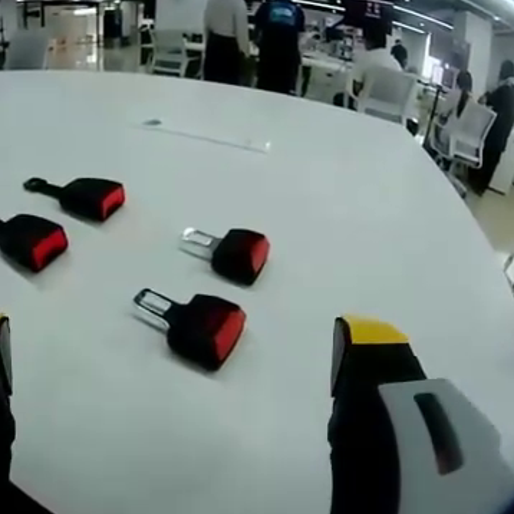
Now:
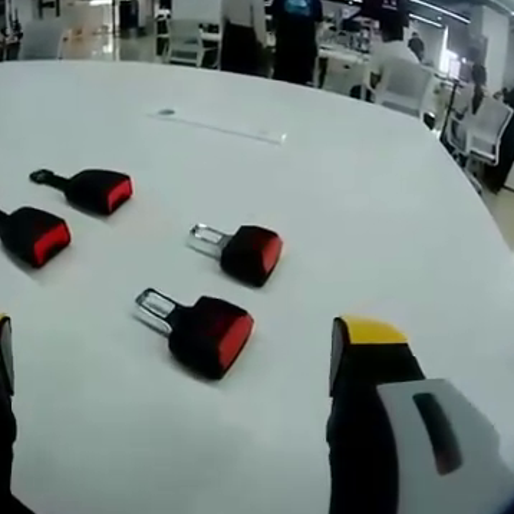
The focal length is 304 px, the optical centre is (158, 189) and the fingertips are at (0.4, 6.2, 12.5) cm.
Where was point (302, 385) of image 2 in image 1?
[297, 379]
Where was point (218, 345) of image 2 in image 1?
[214, 338]
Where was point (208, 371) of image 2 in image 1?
[206, 362]
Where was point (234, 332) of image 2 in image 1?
[228, 327]
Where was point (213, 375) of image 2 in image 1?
[210, 366]
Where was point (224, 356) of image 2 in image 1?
[220, 348]
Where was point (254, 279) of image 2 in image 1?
[244, 278]
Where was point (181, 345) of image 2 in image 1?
[179, 340]
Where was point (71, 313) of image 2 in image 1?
[70, 314]
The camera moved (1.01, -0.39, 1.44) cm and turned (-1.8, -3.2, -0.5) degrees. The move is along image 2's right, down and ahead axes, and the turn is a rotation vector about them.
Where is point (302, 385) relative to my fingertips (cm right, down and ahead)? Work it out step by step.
In image 1: (297, 379)
Lens distortion: too large to triangulate
Depth by eye ≈ 17.0 cm
Right of the camera ≈ 10.6 cm
Down from the camera ≈ 14.5 cm
From the fingertips = (right, down, depth) − fingertips = (10.6, 14.5, 17.0) − (0.4, 6.2, 12.5) = (10.2, 8.3, 4.5) cm
Between the fingers? no
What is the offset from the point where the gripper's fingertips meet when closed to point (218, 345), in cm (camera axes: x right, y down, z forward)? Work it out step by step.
In image 1: (214, 338)
Lens distortion: too large to triangulate
Depth by eye ≈ 18.0 cm
Right of the camera ≈ 4.0 cm
Down from the camera ≈ 10.4 cm
From the fingertips = (right, down, depth) − fingertips = (4.0, 10.4, 18.0) − (0.4, 6.2, 12.5) = (3.6, 4.2, 5.5) cm
Between the fingers? no
